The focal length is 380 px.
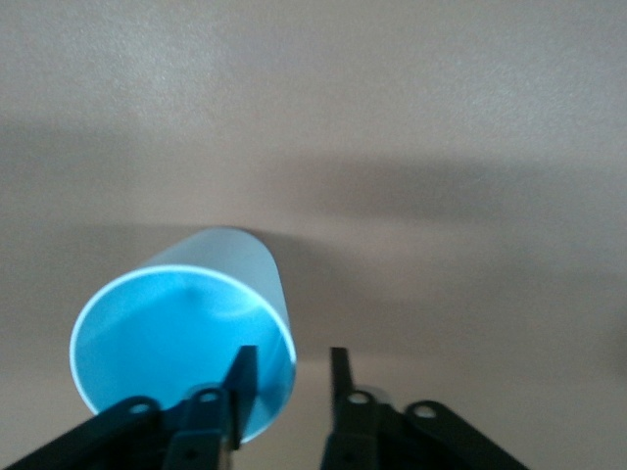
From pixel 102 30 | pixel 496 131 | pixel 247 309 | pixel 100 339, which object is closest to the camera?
pixel 100 339

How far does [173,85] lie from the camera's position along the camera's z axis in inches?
7.09

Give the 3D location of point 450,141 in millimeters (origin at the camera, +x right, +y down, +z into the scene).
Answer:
(68, -50, 193)

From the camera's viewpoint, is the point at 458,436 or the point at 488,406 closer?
the point at 458,436

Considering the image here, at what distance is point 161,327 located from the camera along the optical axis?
0.603ft

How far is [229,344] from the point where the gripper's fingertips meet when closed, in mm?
49

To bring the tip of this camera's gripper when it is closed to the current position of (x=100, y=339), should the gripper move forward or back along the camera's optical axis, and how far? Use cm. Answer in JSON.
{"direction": "back", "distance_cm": 2.2}

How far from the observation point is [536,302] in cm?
22.3

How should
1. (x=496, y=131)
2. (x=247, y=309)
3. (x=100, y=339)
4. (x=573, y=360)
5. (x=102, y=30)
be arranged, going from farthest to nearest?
1. (x=573, y=360)
2. (x=247, y=309)
3. (x=496, y=131)
4. (x=102, y=30)
5. (x=100, y=339)

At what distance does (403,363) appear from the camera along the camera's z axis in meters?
0.232

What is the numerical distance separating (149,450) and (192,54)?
0.163m

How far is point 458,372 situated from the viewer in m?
0.236

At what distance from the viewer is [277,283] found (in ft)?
0.566

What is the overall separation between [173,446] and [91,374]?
0.219ft

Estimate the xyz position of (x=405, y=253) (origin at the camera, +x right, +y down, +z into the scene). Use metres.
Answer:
(0.049, 0.008, 0.210)

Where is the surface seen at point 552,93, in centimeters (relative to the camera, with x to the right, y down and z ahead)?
(11.8, -7.3, 18.8)

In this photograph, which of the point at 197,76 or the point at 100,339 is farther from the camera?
the point at 197,76

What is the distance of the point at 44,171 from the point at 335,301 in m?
0.166

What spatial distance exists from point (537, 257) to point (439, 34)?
0.431ft

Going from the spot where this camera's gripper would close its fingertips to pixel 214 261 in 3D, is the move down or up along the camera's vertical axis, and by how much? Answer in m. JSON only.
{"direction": "up", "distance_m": 0.054}

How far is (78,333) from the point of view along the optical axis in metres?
0.127

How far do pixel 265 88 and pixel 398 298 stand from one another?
0.133 meters

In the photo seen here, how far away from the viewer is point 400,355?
0.230 m

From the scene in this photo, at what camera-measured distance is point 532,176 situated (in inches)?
7.88

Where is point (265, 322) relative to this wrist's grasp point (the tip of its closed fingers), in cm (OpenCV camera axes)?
(-1.7, -1.7, 4.0)

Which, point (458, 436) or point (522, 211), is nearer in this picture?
point (458, 436)
